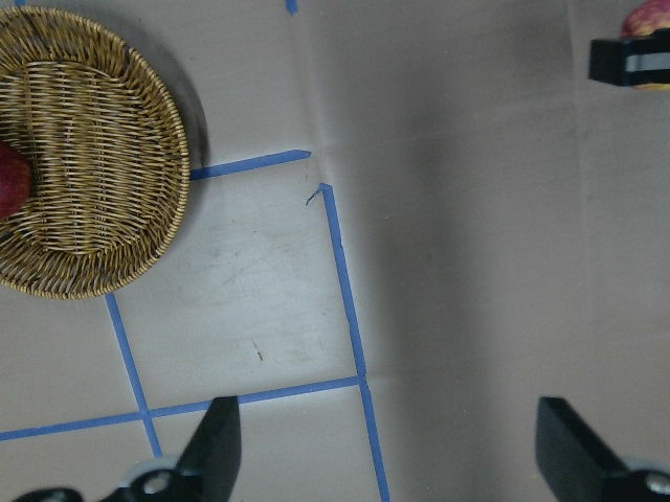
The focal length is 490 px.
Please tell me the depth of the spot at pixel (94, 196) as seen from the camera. 46.7 cm
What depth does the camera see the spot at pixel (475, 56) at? 43.4 cm
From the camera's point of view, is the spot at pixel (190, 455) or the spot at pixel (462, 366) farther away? the spot at pixel (462, 366)
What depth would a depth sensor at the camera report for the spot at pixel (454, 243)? 47.9 cm
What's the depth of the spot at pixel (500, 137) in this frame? 45.2 cm
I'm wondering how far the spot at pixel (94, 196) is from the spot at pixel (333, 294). 24.9 cm
